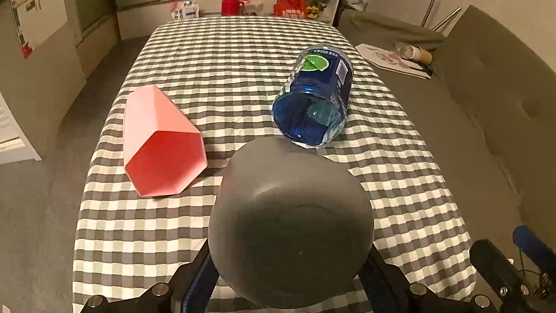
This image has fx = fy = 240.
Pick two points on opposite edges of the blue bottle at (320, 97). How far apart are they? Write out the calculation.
Physical size: about 6.2 cm
Edge pixels: (287, 79), (347, 112)
Size in the image = sqrt((347 - 287)^2 + (112 - 79)^2) = 68 px
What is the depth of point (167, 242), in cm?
16.6
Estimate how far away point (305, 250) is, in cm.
8.0
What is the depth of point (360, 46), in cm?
89.2
